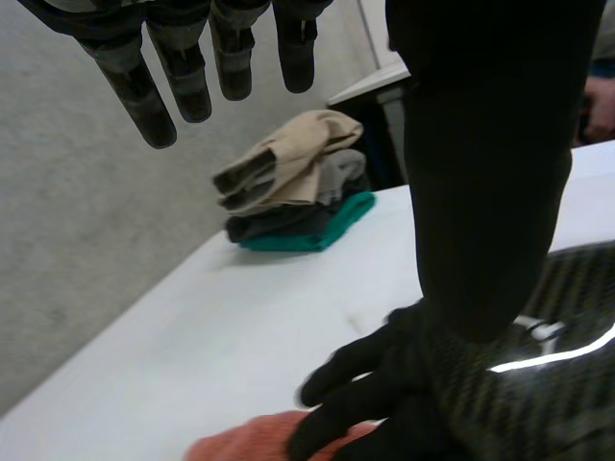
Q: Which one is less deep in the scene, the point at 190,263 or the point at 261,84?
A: The point at 190,263.
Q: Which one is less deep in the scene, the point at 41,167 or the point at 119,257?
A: The point at 41,167.
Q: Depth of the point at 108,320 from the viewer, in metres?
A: 0.698 m.
